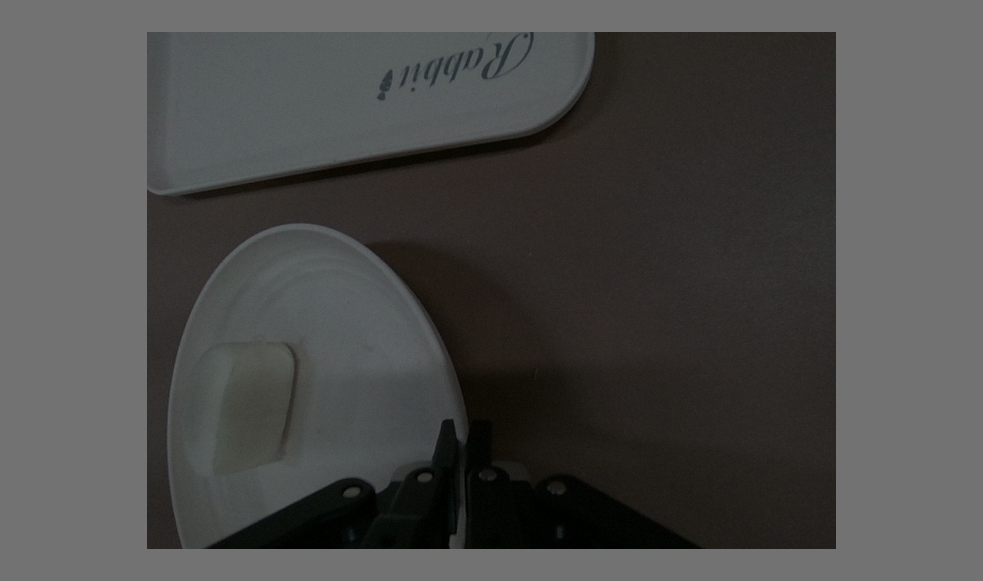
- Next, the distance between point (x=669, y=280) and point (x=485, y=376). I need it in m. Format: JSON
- {"value_m": 0.090}
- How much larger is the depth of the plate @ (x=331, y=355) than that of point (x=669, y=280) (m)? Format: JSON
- {"value_m": 0.040}
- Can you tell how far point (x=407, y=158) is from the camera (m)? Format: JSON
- {"value_m": 0.218}
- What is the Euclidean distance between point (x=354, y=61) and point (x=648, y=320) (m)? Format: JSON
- {"value_m": 0.210}
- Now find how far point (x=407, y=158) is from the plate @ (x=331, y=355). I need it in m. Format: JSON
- {"value_m": 0.109}
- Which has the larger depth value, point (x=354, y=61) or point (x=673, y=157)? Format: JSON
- {"value": "point (x=354, y=61)"}
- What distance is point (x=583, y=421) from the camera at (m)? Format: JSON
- {"value_m": 0.175}
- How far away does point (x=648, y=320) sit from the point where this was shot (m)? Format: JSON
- {"value_m": 0.170}
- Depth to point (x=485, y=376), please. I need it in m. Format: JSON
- {"value_m": 0.192}
